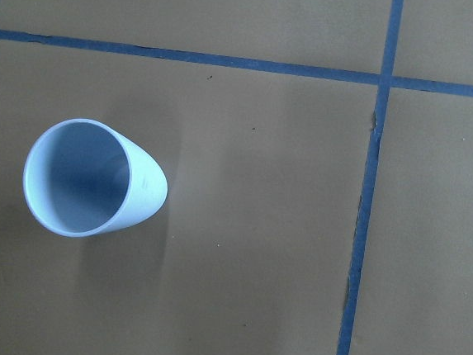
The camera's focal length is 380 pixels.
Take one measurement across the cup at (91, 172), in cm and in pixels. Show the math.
Real size: about 7.8 cm
Opposite edges: (78, 119), (106, 231)
Size in the image = sqrt((106 - 78)^2 + (231 - 119)^2) = 115 px
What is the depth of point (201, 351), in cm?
33.9
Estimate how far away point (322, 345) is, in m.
0.328
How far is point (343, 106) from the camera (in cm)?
34.3
